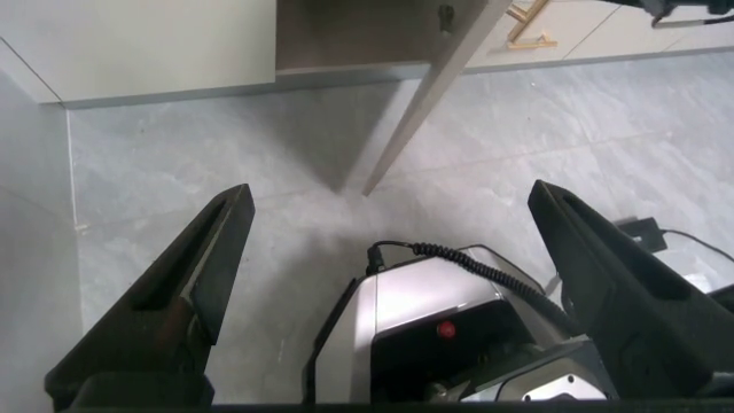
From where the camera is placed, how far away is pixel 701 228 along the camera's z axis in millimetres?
1141

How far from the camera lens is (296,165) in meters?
0.881

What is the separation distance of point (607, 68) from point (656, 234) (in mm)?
598

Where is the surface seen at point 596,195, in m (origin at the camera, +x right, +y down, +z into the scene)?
(0.669, -0.051, 1.071)

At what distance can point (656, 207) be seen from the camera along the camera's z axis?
3.669 ft

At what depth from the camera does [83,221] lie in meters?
0.734

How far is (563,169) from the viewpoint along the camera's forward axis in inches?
42.24

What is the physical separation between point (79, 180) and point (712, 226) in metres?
1.725

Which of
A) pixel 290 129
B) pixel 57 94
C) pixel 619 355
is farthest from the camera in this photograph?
pixel 290 129

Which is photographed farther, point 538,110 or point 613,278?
point 538,110

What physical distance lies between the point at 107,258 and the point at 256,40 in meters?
0.512

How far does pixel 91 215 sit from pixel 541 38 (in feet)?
3.600

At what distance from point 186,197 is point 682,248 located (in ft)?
4.491

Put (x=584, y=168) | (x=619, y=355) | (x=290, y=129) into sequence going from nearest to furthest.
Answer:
(x=619, y=355)
(x=290, y=129)
(x=584, y=168)

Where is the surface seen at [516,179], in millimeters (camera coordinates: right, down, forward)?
(413, -93, 1021)

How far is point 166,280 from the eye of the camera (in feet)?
0.339

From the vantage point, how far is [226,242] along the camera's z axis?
125 mm

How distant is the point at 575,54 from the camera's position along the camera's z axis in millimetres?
1056

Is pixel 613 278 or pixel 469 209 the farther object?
pixel 469 209

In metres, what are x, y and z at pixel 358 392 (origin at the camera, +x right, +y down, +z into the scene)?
(-0.010, 0.255, 0.528)

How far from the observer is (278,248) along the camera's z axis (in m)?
0.815

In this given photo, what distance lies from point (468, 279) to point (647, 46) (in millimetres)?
1072

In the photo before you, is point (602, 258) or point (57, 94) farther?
point (57, 94)
